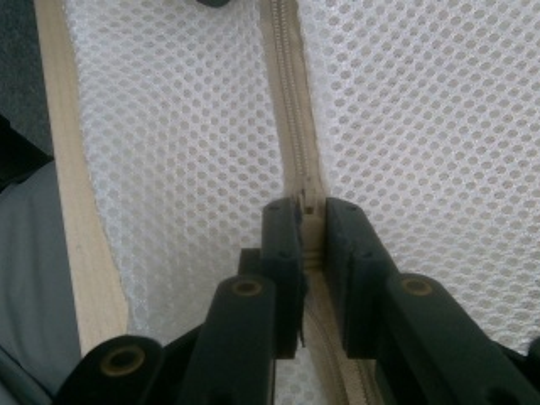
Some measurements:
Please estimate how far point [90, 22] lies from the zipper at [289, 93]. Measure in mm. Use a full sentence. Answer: The vector from point [90, 22] to the zipper at [289, 93] has a length of 63 mm.
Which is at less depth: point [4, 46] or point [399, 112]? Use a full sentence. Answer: Of point [4, 46] and point [399, 112], the shallower in depth is point [399, 112].
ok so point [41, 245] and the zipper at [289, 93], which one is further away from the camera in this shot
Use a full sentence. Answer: Seen from the camera, of point [41, 245] and the zipper at [289, 93] the further one is point [41, 245].
